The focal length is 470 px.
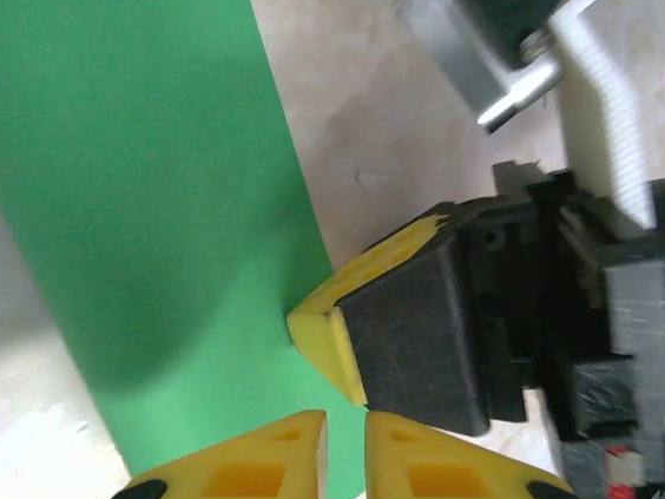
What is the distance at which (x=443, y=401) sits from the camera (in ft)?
0.422

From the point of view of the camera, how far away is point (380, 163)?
18.1 cm

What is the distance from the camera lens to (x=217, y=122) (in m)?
0.147

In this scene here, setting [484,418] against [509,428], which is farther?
[509,428]

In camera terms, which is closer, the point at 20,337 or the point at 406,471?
the point at 406,471

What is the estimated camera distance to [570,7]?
97 millimetres

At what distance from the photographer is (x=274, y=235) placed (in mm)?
160

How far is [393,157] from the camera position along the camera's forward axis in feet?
0.603

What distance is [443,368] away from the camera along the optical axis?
0.125 metres

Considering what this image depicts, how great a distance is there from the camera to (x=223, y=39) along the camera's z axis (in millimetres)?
146

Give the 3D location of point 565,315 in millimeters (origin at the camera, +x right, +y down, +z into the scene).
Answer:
(56, 16, 109)

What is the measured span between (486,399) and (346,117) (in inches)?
4.22

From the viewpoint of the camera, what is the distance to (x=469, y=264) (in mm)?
124

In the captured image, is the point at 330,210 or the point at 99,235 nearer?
the point at 99,235

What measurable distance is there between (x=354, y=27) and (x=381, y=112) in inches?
1.24

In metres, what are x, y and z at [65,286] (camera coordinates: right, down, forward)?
(-0.074, 0.010, 0.129)

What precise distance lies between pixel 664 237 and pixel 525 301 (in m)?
0.036

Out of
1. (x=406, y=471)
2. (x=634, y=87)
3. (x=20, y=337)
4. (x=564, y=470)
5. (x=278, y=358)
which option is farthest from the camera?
(x=634, y=87)

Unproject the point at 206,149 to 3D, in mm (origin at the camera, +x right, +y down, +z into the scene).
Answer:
(-39, -31, 146)

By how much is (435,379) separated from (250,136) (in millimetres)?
95

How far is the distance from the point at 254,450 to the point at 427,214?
0.107 m

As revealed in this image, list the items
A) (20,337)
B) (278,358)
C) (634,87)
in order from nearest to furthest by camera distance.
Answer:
(20,337) → (278,358) → (634,87)

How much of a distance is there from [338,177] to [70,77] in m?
0.088
